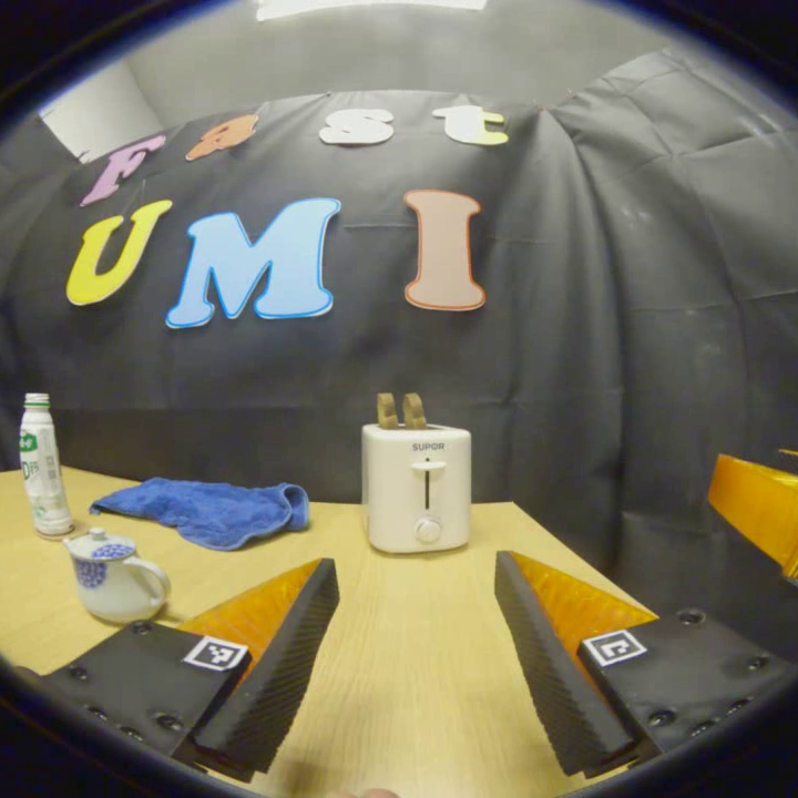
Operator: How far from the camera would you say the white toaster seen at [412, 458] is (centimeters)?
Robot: It's 40.0 cm away.
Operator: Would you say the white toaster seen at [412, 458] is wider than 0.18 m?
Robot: no
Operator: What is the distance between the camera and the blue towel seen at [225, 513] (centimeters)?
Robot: 43.8 cm or so.
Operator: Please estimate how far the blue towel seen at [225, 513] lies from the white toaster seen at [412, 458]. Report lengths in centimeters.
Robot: Somewhere around 28.9 cm.
